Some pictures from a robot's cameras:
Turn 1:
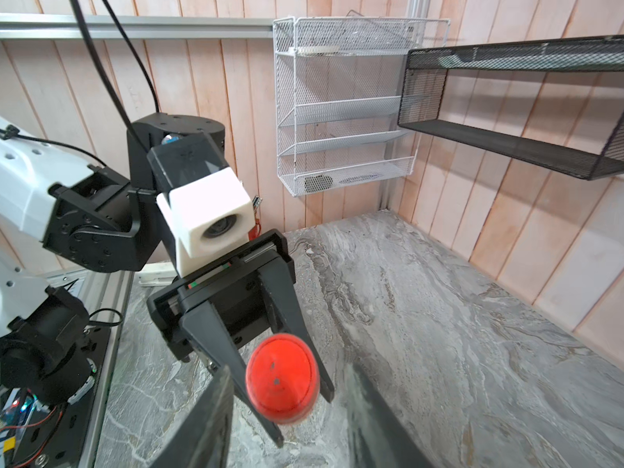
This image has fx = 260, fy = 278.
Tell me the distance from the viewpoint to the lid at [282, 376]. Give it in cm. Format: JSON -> {"estimate_cm": 11.7}
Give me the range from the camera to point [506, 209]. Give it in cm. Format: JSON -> {"estimate_cm": 56.3}
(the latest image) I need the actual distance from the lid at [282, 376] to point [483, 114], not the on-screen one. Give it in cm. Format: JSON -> {"estimate_cm": 64.7}
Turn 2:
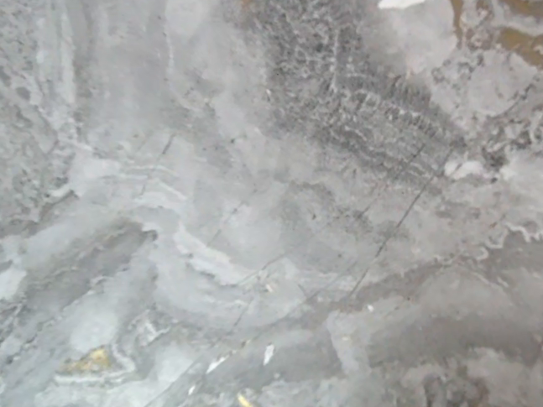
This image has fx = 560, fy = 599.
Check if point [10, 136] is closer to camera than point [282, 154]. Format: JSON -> {"estimate": false}
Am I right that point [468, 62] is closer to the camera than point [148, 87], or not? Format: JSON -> {"estimate": true}
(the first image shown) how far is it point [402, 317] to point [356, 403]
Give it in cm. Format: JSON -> {"estimate_cm": 44.1}
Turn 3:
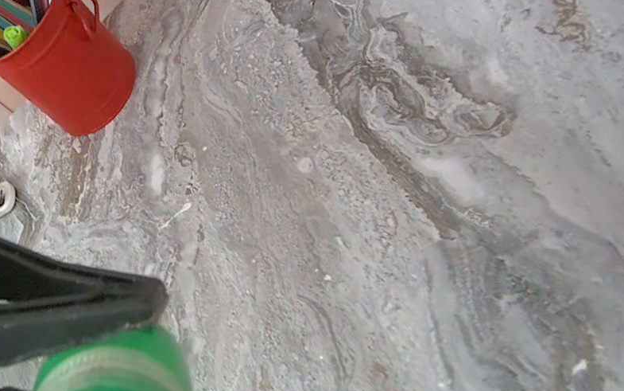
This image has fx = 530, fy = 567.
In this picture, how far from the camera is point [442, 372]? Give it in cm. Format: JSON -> {"estimate_cm": 31.0}
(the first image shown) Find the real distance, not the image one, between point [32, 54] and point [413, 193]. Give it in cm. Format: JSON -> {"estimate_cm": 87.4}
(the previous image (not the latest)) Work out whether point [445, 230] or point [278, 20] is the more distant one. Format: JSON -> {"estimate": "point [278, 20]"}
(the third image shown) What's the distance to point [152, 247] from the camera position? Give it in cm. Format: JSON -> {"estimate_cm": 38.4}
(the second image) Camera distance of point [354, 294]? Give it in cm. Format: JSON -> {"estimate_cm": 11.7}
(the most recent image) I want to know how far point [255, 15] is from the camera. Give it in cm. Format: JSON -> {"estimate_cm": 43.4}
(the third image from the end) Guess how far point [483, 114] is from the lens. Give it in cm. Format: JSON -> {"estimate_cm": 56.6}
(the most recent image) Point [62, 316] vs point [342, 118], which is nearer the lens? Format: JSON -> {"estimate": "point [62, 316]"}
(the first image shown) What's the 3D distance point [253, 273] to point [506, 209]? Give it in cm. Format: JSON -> {"estimate_cm": 58.2}
